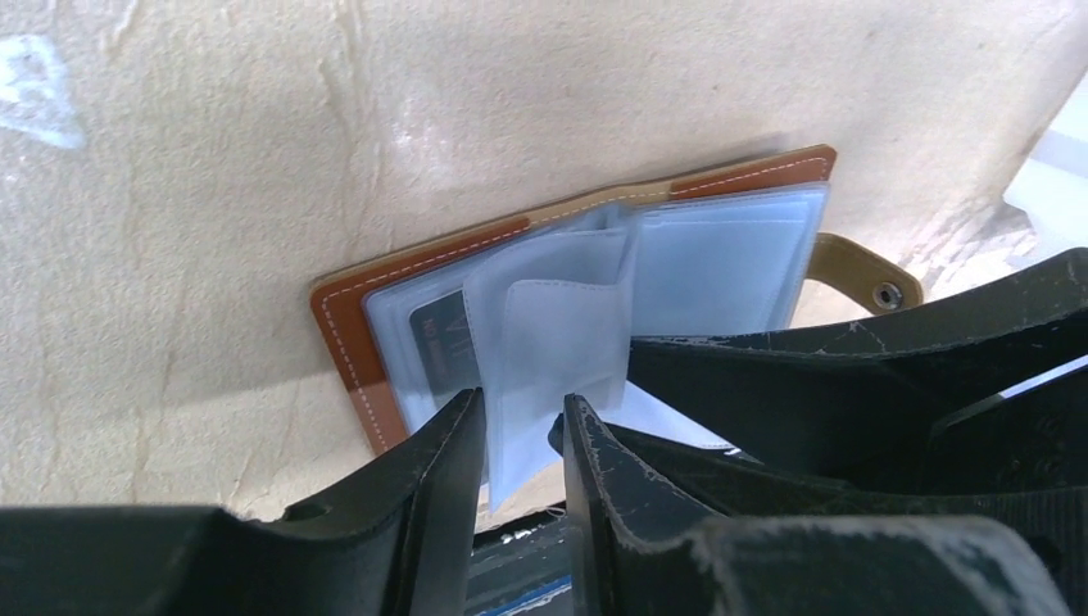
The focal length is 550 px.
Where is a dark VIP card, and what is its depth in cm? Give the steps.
Location: (436, 321)
Endpoints: (423, 357), (472, 342)
Apparent size = sqrt((472 - 423)**2 + (357 - 342)**2) = 51 px
Actual size ~ 1.4 cm
Depth = focal length * actual size / apparent size = 550 * 1.4 / 51 = 15.1 cm
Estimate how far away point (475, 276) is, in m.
0.14
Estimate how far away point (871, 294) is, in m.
0.20
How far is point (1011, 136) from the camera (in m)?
0.26
